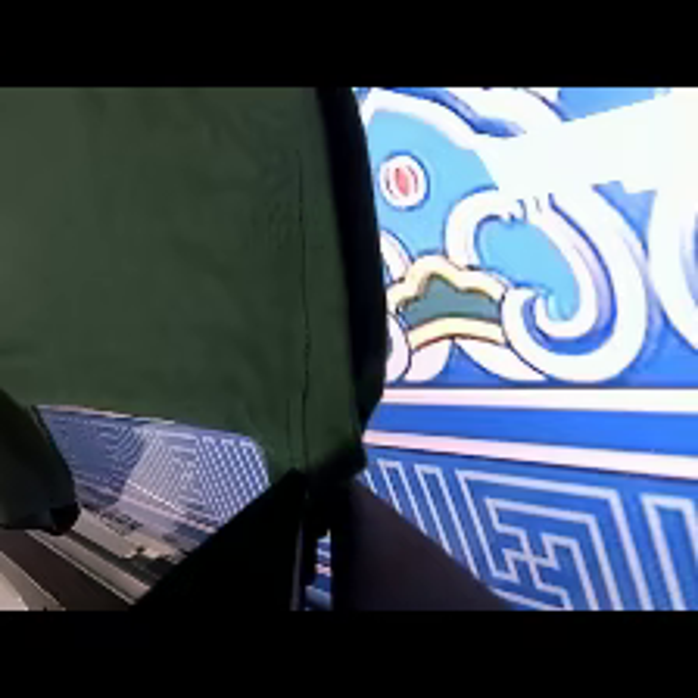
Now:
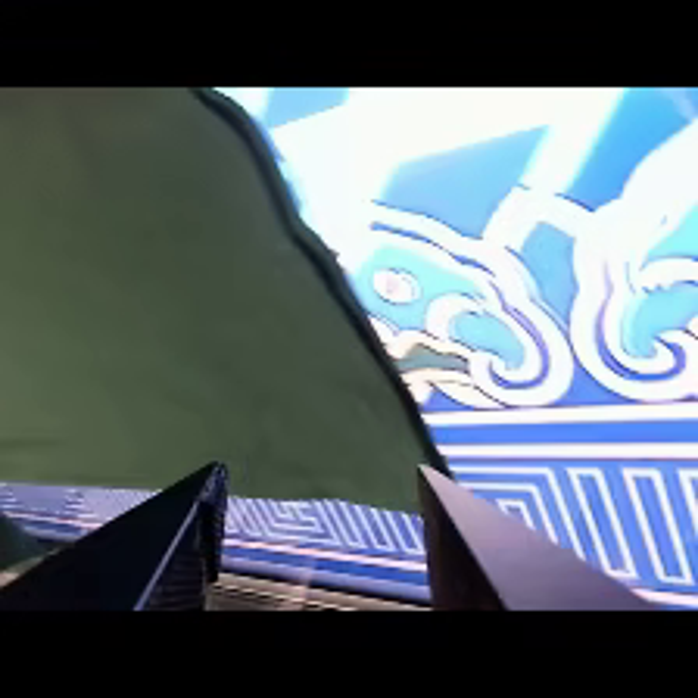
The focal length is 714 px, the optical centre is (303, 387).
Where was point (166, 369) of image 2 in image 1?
[218, 290]
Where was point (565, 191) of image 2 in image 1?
out of view
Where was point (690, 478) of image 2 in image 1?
out of view
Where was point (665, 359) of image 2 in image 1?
out of view
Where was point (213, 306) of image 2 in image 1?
[276, 183]
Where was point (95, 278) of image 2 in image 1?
[140, 151]
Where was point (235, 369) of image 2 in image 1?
[300, 289]
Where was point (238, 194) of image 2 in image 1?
out of view
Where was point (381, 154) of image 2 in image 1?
out of view
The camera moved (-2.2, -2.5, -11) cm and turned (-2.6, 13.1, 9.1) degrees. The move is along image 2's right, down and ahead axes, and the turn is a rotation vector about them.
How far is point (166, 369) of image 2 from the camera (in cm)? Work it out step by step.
Same point in image 1: (218, 290)
Lens distortion: small
Without the rotation = (218, 290) rotated by (2.6, -13.1, -9.1) degrees = (26, 279)
Disparity in x = 26 - 166 = -140 px
Pixels from centre = 26 - 303 = -277 px
Depth = (focal length × move right - pixels from centre × move ahead) / disparity = (714 × (-2.2) - (-277) × (-11)) / (-140) = (-1570.8 - 3047) / (-140) = -4617.8 / (-140) = 33.0 cm
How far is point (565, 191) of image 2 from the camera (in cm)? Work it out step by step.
Same point in image 1: out of view, so can't triangulate
Depth ≈ 19.2 cm
